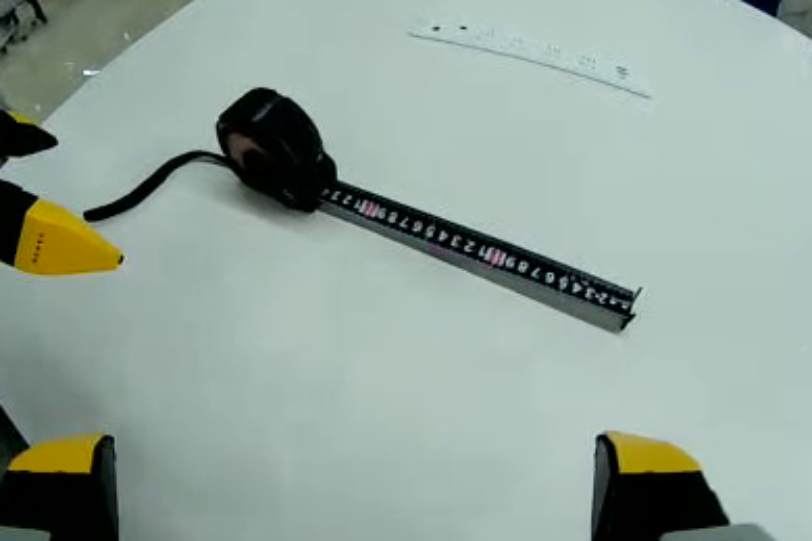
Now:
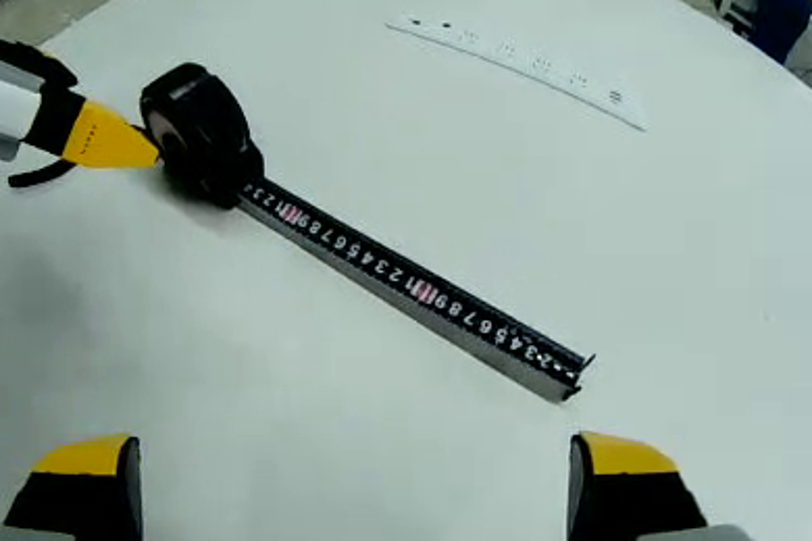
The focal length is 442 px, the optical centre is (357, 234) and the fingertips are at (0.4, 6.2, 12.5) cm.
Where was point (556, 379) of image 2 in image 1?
[614, 312]
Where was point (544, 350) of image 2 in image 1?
[600, 290]
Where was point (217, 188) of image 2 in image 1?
[300, 195]
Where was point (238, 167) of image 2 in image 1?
[317, 174]
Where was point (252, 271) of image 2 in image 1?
[340, 264]
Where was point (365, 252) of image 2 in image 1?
[440, 231]
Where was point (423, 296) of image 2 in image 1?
[495, 260]
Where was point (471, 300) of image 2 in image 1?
[535, 258]
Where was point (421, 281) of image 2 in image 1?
[491, 248]
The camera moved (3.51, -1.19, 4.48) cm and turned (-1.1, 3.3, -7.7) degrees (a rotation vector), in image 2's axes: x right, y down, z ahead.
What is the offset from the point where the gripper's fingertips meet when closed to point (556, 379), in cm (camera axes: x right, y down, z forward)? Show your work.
Same point in image 1: (614, 312)
Lens distortion: large, but it mostly cancels out here
With the camera's turn undone = (614, 312) rotated by (1.1, -3.3, 7.7) degrees = (569, 332)
Shift in y = 332 − 379 = -47 px
Pixels from centre = 332 − 234 = 98 px
Depth = (focal length × move down − pixels from centre × move ahead) / shift = (442 × (-1.19) − 98 × 4.48) / (-47) = (-525.98 − 439.04) / (-47) = -965.02 / (-47) = 20.5 cm
Right of the camera ≈ 10.4 cm
Down from the camera ≈ 7.6 cm
Offset = (right, down, depth) − fingertips = (10.4, 7.6, 20.5) − (0.4, 6.2, 12.5) = (10.0, 1.4, 8.0) cm
If I closed now, would that point be between the fingertips? no
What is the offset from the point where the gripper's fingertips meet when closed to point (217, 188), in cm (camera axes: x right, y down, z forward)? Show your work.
Same point in image 1: (300, 195)
Lens distortion: too large to triangulate
Depth by eye ≈ 27.9 cm
Right of the camera ≈ -9.2 cm
Down from the camera ≈ -3.0 cm
Offset = (right, down, depth) − fingertips = (-9.2, -3.0, 27.9) − (0.4, 6.2, 12.5) = (-9.6, -9.2, 15.4) cm
If I closed now, would that point be between the fingertips? no
